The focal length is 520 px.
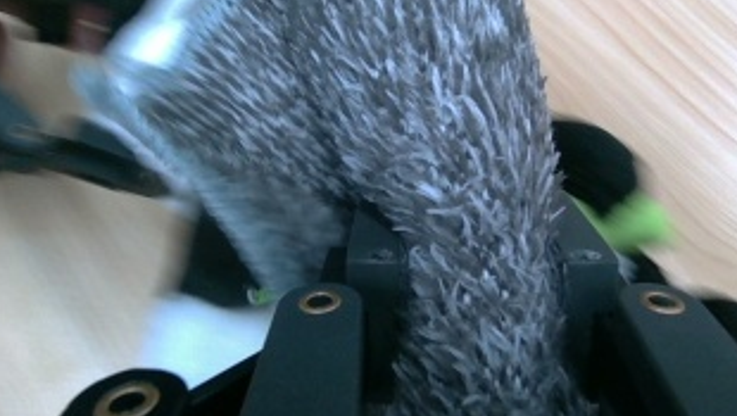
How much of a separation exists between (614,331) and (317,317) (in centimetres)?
4.1

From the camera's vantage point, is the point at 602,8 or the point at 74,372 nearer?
the point at 74,372

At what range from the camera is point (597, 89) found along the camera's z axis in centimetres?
23.9

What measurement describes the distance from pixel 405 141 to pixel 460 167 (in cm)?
1.0

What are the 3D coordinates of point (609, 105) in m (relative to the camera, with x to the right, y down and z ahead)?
(0.116, -0.049, 0.236)

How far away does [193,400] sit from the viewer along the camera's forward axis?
6.5 centimetres

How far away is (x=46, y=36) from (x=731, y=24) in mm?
316

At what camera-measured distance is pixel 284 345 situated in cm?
6.4

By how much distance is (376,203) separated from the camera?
87 millimetres

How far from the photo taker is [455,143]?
80mm

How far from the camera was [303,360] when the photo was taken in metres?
0.062

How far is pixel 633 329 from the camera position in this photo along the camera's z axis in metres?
0.064

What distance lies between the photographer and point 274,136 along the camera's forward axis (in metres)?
0.101

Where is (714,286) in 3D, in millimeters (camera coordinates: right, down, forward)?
(146, 33, 206)

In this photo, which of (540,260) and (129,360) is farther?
(129,360)

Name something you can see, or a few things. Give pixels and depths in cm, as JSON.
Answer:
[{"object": "fuzzy grey cloth", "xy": [414, 120], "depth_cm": 8.3}]

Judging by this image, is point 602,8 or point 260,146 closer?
point 260,146

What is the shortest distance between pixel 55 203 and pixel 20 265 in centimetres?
3.1
